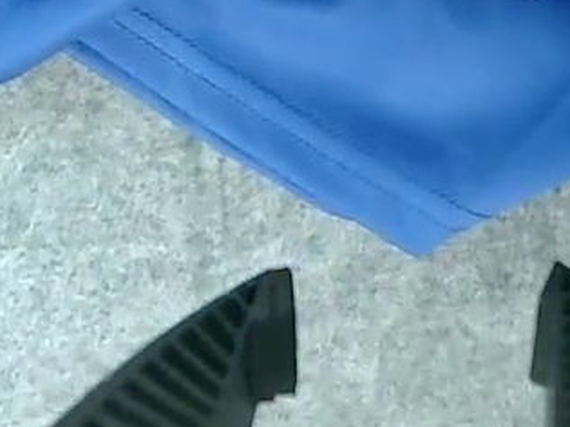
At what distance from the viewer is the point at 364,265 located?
0.780 ft

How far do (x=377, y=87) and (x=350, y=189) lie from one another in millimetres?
29

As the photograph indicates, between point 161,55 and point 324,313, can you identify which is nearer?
point 161,55

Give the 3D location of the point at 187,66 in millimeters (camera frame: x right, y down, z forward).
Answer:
(-26, -39, 216)

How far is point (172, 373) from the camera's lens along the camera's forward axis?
0.355 ft

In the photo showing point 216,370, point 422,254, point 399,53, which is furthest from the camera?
point 422,254

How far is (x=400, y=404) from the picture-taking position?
24.8cm

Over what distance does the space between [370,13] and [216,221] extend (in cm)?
7.6

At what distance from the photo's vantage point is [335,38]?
208 mm

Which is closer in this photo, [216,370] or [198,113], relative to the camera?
[216,370]

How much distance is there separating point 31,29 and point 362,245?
10.6cm

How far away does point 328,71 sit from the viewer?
21.2 cm

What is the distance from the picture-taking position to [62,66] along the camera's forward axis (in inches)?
9.19

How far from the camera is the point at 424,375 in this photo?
0.802ft

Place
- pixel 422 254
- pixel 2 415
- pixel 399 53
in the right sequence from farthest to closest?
pixel 2 415 → pixel 422 254 → pixel 399 53

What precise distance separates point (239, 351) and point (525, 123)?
0.124 metres

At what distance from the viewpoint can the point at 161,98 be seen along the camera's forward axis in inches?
8.74

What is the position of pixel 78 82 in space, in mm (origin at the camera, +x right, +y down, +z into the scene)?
(-58, -37, 234)

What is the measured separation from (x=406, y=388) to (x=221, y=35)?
0.117 meters

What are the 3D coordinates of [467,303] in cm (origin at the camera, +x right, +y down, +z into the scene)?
(5.3, 2.6, 23.7)

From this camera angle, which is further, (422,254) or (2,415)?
(2,415)

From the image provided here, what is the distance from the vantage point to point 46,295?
25.5 cm
